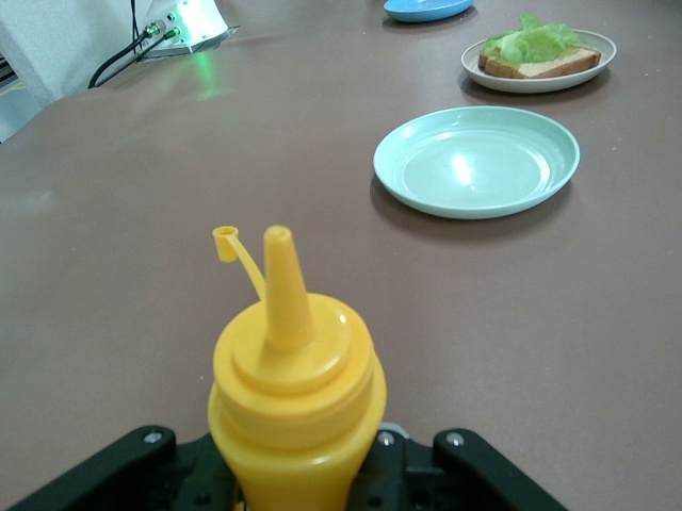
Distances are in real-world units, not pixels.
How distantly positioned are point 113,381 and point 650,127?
0.574 metres

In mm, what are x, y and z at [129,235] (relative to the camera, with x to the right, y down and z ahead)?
(-238, -24, 456)

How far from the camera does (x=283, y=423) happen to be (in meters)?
0.085

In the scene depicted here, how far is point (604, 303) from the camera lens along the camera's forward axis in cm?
29.1

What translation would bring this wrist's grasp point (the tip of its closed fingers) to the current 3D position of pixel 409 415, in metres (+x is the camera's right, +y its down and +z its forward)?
(0.052, 0.039, 0.093)

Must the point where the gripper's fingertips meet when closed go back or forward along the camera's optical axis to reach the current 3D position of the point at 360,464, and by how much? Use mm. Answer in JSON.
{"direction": "back", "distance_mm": 68}

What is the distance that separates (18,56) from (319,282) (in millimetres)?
1010

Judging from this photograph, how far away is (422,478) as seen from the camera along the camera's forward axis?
0.100 metres

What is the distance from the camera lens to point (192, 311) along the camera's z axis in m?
0.356

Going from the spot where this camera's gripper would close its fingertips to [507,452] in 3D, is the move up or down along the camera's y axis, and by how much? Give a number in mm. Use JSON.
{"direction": "down", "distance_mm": 51}

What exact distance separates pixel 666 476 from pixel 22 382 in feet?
1.447

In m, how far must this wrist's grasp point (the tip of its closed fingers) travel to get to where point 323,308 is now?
0.078

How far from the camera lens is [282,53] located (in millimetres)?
849

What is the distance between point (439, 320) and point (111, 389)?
0.253 metres

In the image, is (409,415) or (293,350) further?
(409,415)

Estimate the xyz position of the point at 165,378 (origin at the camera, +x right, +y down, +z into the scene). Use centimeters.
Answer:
(-13.4, 9.1, 30.9)

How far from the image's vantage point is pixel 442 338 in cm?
29.3

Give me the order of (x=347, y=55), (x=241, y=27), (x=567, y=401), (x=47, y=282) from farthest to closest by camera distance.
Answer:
(x=241, y=27) → (x=347, y=55) → (x=47, y=282) → (x=567, y=401)

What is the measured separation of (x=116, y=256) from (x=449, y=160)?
0.369m

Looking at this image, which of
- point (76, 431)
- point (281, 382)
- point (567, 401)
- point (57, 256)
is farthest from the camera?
point (57, 256)

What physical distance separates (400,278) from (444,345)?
0.074 meters

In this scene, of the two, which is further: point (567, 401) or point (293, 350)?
point (567, 401)

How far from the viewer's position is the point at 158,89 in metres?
0.813

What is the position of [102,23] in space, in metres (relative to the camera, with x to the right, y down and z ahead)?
(-0.678, -0.658, 1.149)

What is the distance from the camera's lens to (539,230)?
35.4cm

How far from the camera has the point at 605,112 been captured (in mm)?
477

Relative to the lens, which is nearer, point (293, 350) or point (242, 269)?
point (293, 350)
